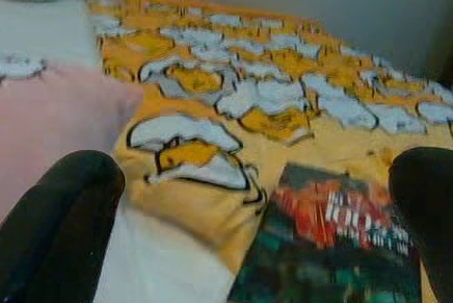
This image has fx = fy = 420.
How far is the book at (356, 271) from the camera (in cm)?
32.6
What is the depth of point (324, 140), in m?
0.578
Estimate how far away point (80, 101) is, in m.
0.318
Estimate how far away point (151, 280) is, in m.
0.328
